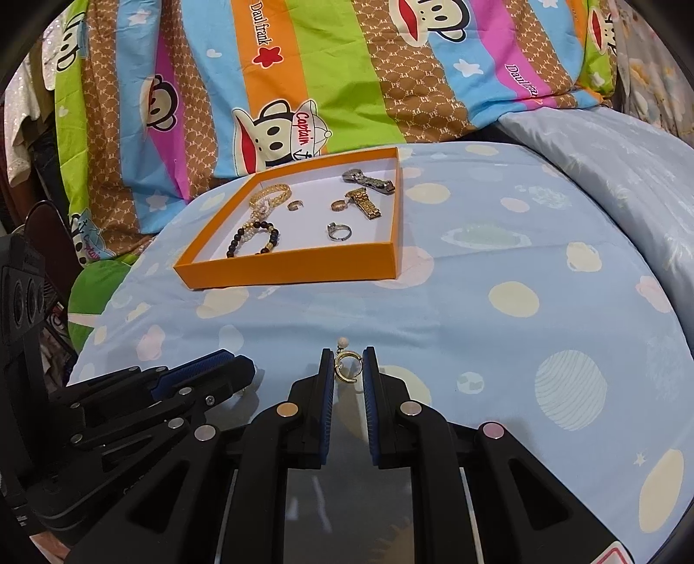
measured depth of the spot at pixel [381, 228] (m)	0.233
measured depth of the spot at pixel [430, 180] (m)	0.280
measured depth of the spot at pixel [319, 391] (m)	0.089
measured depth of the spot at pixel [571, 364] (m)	0.110
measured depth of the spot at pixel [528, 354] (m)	0.124
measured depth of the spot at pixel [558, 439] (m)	0.088
